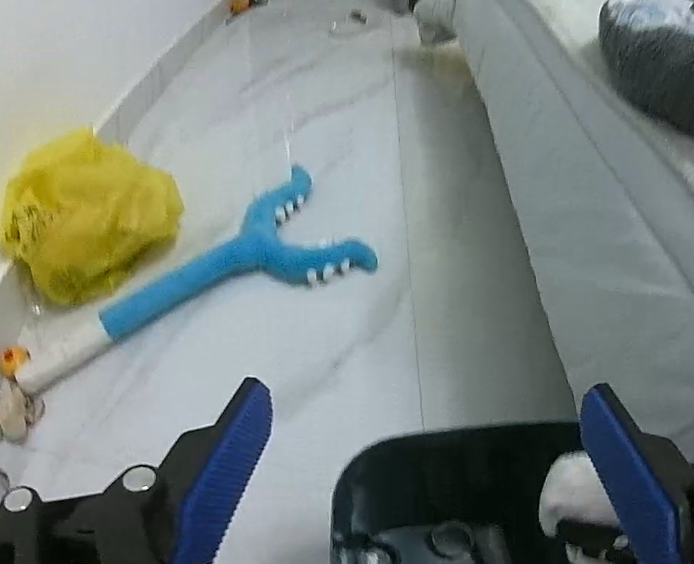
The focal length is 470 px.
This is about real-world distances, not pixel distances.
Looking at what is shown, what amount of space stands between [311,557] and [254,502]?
100 mm

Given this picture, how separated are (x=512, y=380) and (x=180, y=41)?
1.371m

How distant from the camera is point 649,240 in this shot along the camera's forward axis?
316 millimetres

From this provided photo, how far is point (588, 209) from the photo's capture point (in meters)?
0.410

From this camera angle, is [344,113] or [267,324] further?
[344,113]

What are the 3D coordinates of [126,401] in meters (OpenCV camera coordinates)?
(-0.332, 0.176, 0.621)

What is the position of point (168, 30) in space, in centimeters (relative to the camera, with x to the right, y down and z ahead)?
(-58.4, -75.5, 121.6)

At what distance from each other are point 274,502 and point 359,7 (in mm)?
1817

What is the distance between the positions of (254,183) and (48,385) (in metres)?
0.566

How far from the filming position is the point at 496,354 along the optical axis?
0.670m

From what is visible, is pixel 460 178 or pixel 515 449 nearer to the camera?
pixel 515 449

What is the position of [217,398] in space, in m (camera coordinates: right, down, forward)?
(-0.187, 0.164, 0.631)

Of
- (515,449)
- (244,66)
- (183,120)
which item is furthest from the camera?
(244,66)

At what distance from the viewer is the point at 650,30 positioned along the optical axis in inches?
11.68

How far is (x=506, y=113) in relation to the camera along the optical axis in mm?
654

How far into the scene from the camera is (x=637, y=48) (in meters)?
0.309

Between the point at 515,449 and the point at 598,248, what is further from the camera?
the point at 598,248

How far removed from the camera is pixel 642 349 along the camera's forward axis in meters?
0.308

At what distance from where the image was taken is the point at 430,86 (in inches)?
48.63

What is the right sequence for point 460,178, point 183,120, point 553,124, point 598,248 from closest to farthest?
1. point 598,248
2. point 553,124
3. point 460,178
4. point 183,120

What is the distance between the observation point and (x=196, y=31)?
1.401 m

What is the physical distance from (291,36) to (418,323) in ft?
4.163

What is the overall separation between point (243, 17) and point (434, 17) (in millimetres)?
937
